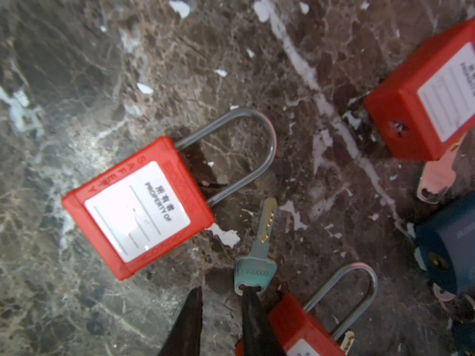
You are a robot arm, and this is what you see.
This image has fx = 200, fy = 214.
the padlock at column 140, row 208 aperture needed (cm) = 3.8
farther item, the key at column 255, row 268 vs the padlock at column 140, row 208 = key
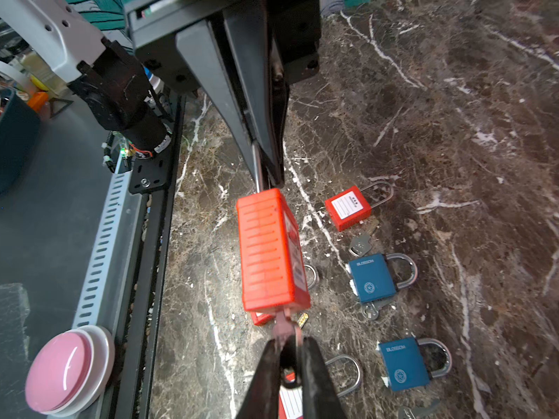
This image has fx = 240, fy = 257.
farther item, the padlock at column 408, row 374 vs the thin metal key at column 360, row 245 = thin metal key
